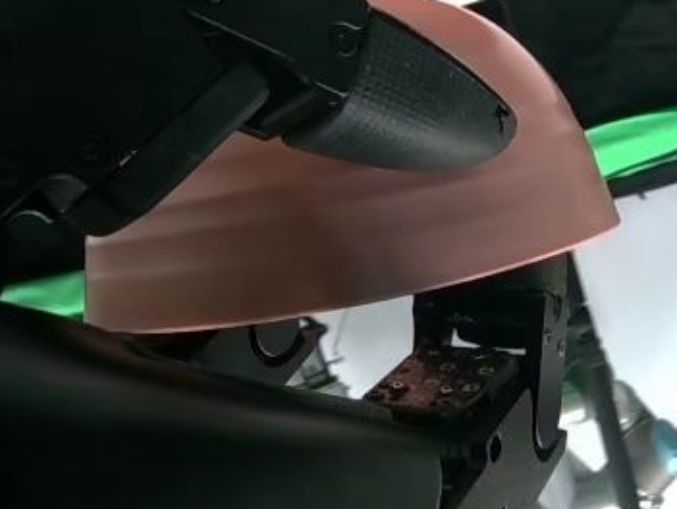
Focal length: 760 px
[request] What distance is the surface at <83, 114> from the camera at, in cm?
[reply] Roughly 7.8 centimetres from the viewpoint.
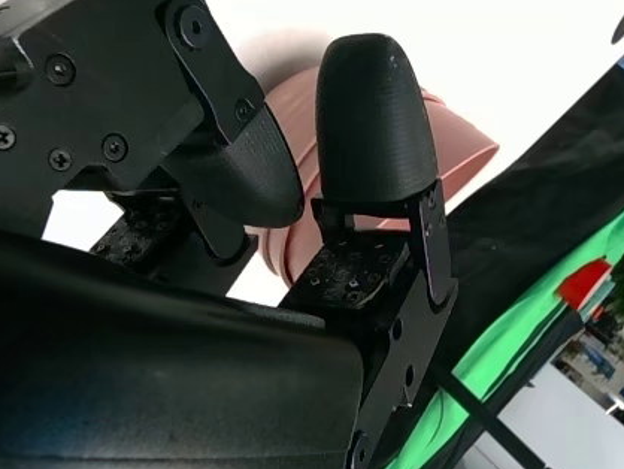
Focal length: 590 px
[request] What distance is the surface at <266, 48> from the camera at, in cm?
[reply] Roughly 31.0 centimetres from the viewpoint.
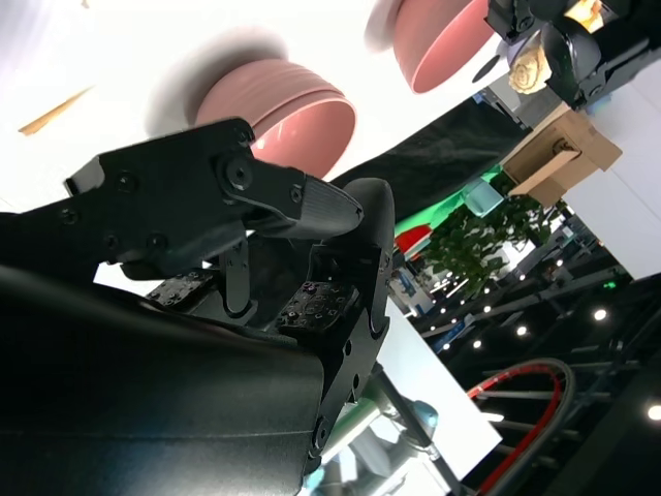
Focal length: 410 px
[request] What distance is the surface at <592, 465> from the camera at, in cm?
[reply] Roughly 305.0 centimetres from the viewpoint.
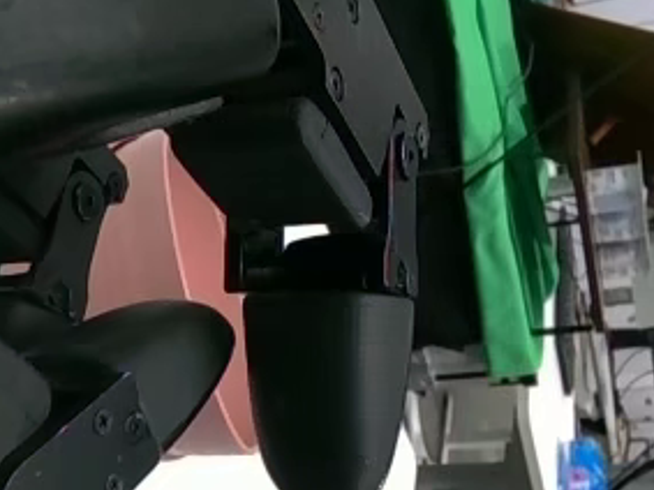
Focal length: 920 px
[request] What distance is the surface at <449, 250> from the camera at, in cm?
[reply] Roughly 113.4 centimetres from the viewpoint.
